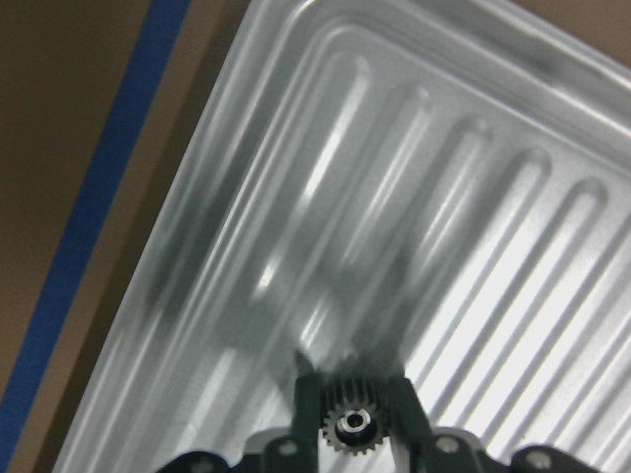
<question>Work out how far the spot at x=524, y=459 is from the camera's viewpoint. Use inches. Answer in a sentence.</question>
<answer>The spot at x=524, y=459 sits 4.1 inches from the camera.</answer>
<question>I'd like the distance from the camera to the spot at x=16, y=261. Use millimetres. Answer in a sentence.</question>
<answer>The z-distance from the camera to the spot at x=16, y=261 is 145 millimetres.</answer>
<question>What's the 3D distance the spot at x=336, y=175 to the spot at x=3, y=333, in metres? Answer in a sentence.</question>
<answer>The distance of the spot at x=336, y=175 from the spot at x=3, y=333 is about 0.117 metres.</answer>
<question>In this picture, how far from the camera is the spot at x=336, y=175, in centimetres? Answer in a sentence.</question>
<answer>Looking through the camera, the spot at x=336, y=175 is about 13.7 centimetres away.</answer>
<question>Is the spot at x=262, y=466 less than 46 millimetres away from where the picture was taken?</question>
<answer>no</answer>
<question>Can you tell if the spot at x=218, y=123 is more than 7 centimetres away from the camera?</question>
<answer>yes</answer>
